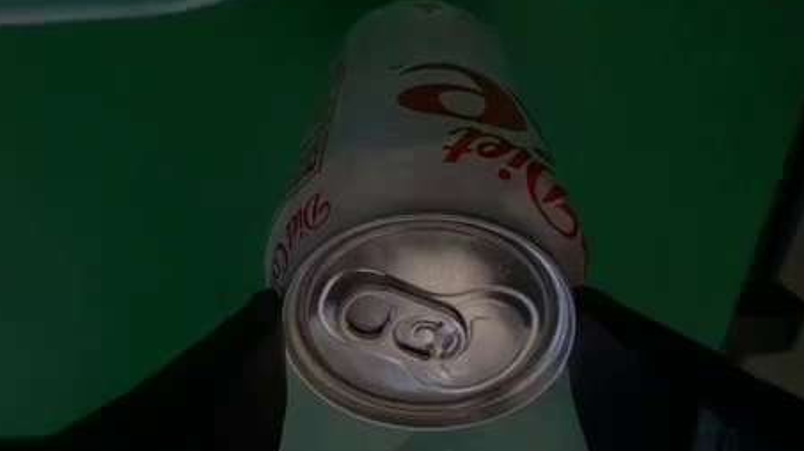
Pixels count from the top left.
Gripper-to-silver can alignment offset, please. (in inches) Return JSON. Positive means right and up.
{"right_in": 0.0, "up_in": 0.6}

